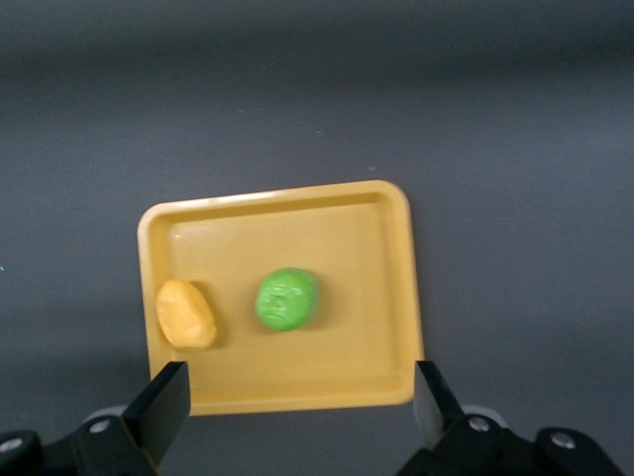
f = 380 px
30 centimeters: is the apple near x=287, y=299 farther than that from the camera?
yes
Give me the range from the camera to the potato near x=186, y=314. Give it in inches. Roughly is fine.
18 inches
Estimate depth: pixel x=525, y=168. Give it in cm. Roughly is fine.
47 centimeters
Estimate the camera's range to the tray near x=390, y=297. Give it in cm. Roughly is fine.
47 centimeters
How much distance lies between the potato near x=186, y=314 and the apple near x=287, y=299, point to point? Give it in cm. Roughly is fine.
12 centimeters
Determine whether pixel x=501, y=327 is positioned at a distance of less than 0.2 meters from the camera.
no
